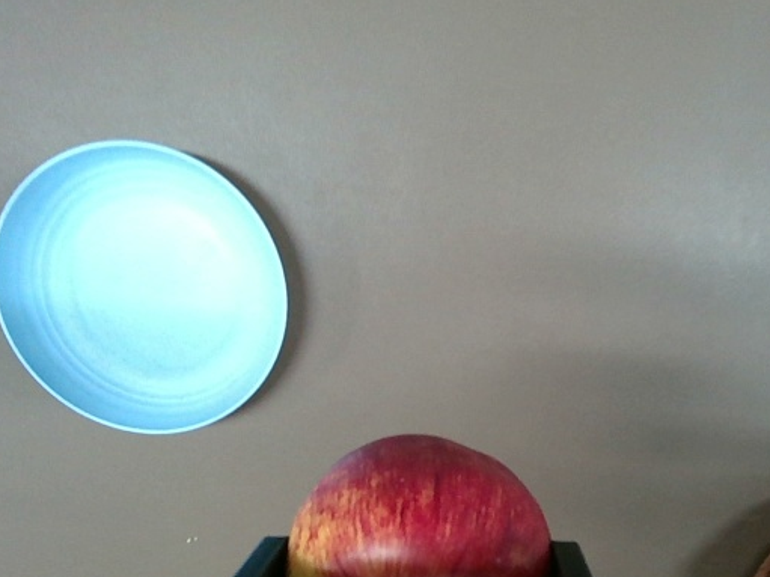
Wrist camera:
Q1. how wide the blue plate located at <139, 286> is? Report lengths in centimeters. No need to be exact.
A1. 20

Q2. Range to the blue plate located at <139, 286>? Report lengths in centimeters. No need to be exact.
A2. 41

